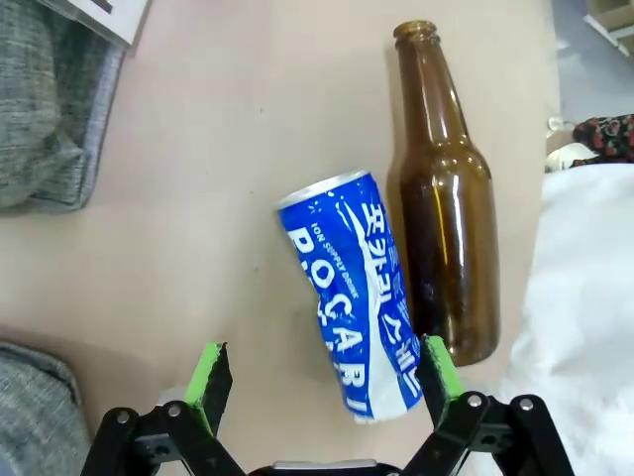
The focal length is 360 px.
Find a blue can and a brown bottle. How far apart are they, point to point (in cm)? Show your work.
Blue can: pixel (335, 223), depth ≈ 15.7 cm
Brown bottle: pixel (446, 176), depth ≈ 17.1 cm
Gap in the image plane ≈ 6.3 cm
Depth gap = 17.1 − 15.7 = 1.4 cm
Distance = √(gap in the image plane² + depth gap²) = √(6.3² + 1.4²) = 6.5 cm
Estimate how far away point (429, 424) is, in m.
0.241
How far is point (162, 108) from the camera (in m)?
0.177
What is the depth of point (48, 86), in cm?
11.2
